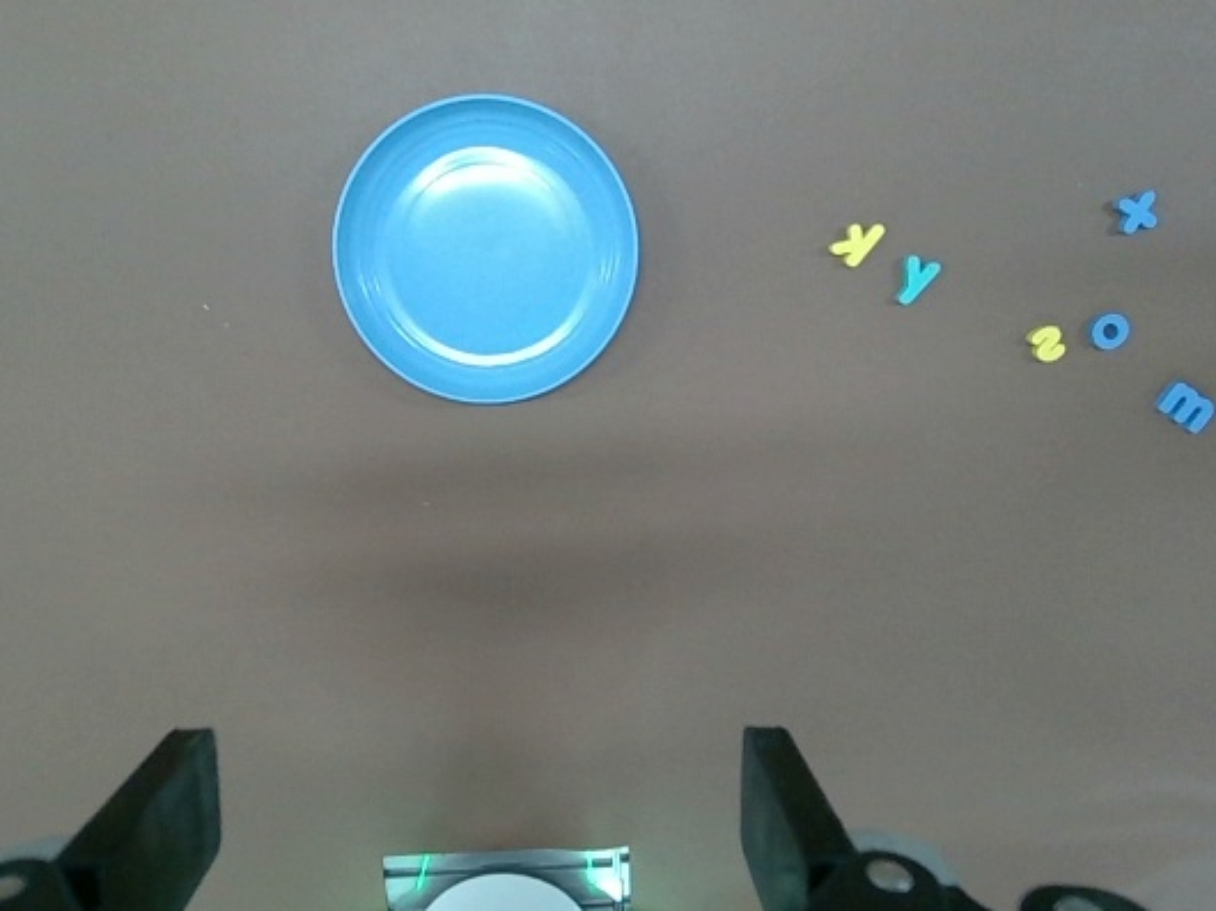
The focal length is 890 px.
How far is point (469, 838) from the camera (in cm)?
69.3
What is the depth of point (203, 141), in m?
0.582
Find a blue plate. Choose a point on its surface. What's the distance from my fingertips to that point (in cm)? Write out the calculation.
Where the fingertips would meet: at (483, 747), depth ~ 16.4 cm
Blue plate: at (487, 246), depth ~ 59.1 cm
Forward = object depth - fingertip depth = 59.1 - 16.4 = 42.7 cm
Right of the fingertips ~ -2.4 cm
Down from the fingertips ~ -17.2 cm
Total distance = sqrt(forward**2 + right**2 + down**2) = sqrt(42.7**2 + (-2.4)**2 + (-17.2)**2) = 46.1 cm
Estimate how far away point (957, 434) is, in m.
0.628
